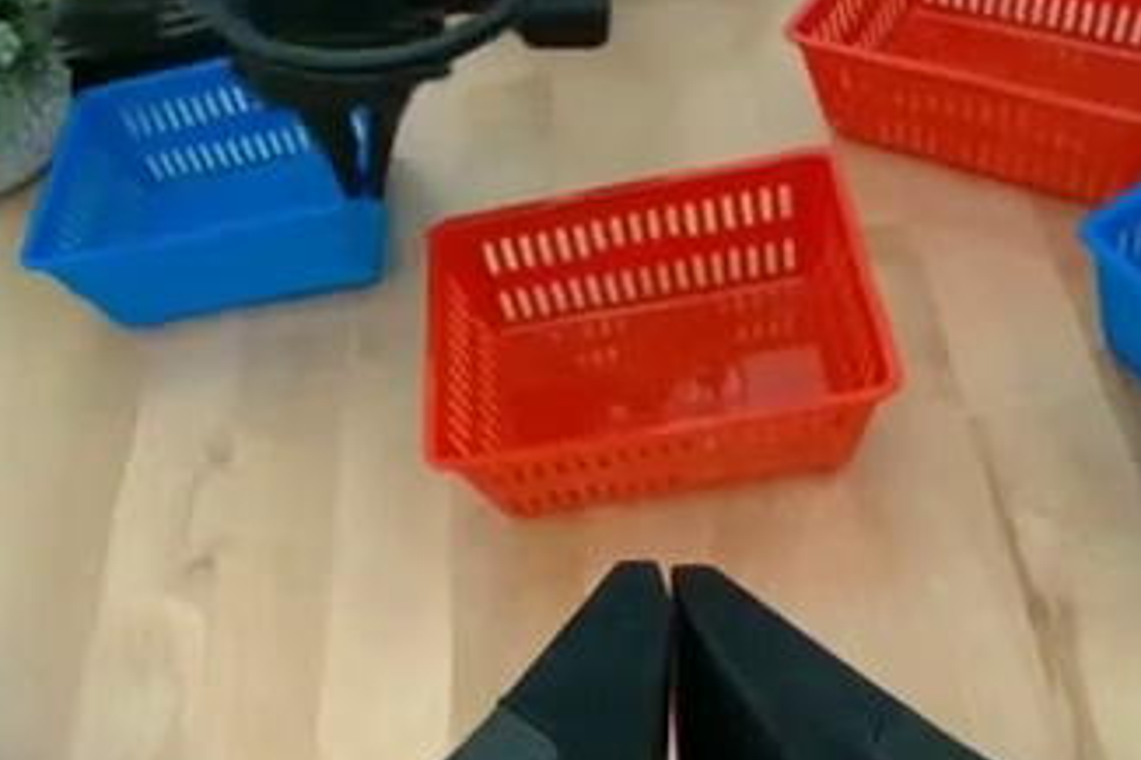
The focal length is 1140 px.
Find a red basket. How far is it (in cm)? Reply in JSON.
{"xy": [663, 334], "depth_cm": 44.0}
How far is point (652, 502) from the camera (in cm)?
40.2
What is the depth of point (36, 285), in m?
0.540
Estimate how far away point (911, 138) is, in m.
0.457
